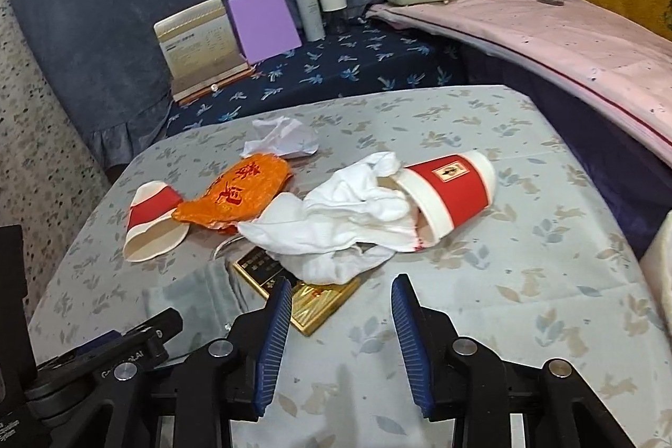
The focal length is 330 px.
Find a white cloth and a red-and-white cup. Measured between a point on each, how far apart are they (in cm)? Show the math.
White cloth: at (313, 235), depth ≈ 22.9 cm
Red-and-white cup: at (451, 190), depth ≈ 23.1 cm
Gap across the image ≈ 10.5 cm
Depth gap = 23.1 − 22.9 = 0.2 cm
Straight-line distance = √(gap across the image² + depth gap²) = √(10.5² + 0.2²) = 10.5 cm
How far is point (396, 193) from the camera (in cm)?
23.3
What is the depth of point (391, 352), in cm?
19.5
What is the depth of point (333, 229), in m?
0.234
